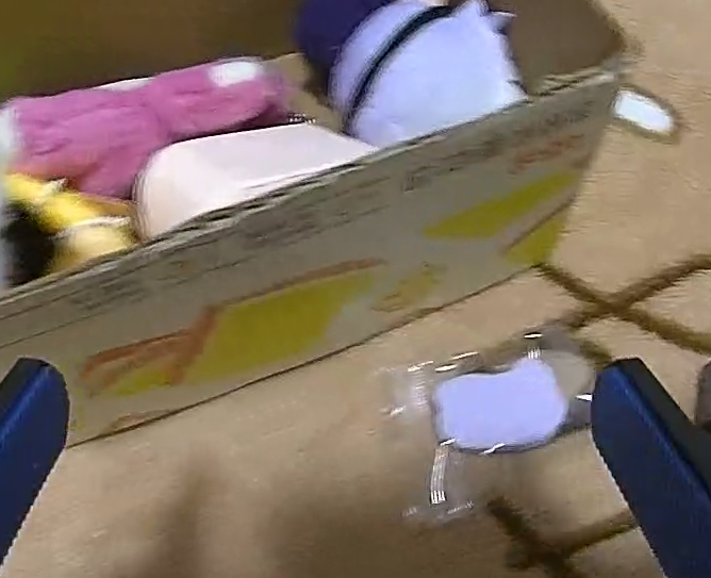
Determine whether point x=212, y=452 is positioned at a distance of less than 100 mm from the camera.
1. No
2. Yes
1. No
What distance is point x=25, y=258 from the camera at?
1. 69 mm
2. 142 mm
2. 142 mm
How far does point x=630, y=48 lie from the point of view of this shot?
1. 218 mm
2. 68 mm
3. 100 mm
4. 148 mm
4. 148 mm
